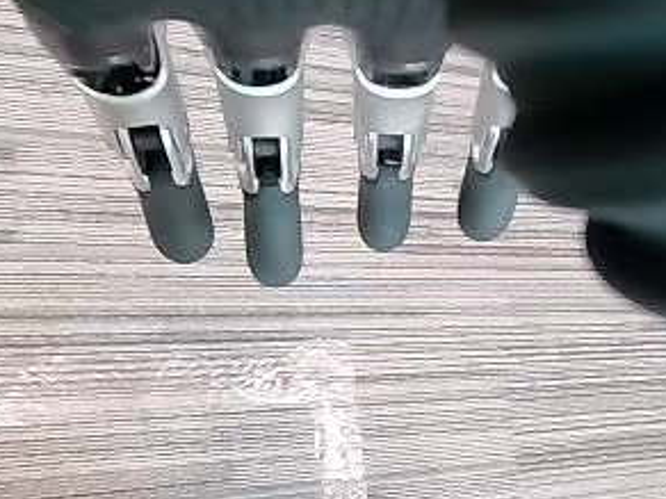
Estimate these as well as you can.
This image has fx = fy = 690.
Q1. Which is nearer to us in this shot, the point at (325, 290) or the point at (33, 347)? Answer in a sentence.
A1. Of the point at (325, 290) and the point at (33, 347), the one in front from the camera's view is the point at (33, 347).

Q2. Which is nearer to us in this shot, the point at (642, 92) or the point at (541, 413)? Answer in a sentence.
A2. Of the point at (642, 92) and the point at (541, 413), the one in front from the camera's view is the point at (642, 92).

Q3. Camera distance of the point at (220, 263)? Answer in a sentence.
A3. Seen from the camera, the point at (220, 263) lies at a depth of 58.1 cm.

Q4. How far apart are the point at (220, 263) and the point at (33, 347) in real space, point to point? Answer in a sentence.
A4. The direct distance between the point at (220, 263) and the point at (33, 347) works out to 16.0 cm.

